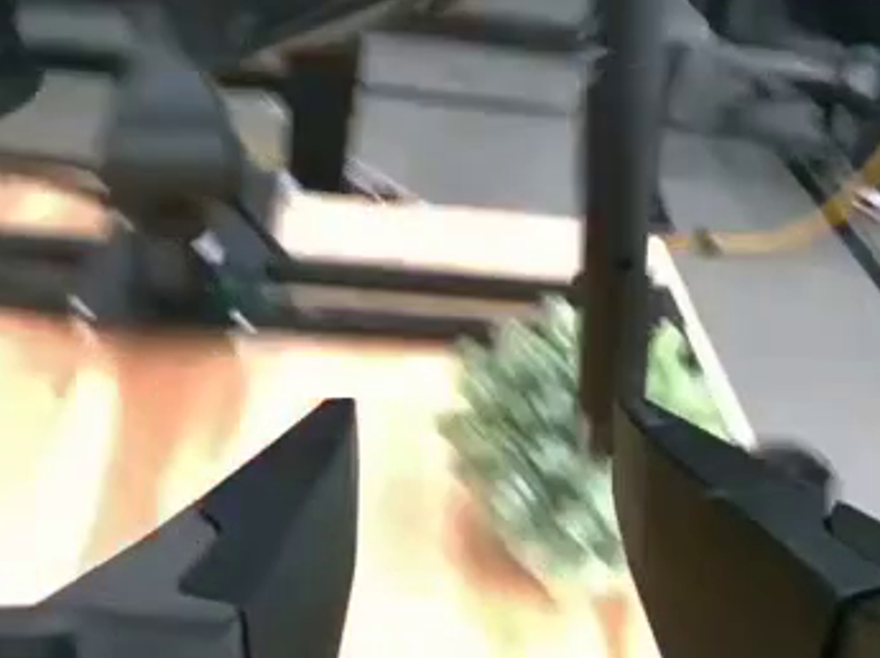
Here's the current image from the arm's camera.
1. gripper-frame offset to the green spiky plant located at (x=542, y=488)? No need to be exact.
Move 5 cm right, 17 cm down and 23 cm forward.
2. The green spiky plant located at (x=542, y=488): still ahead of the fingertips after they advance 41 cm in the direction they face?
No
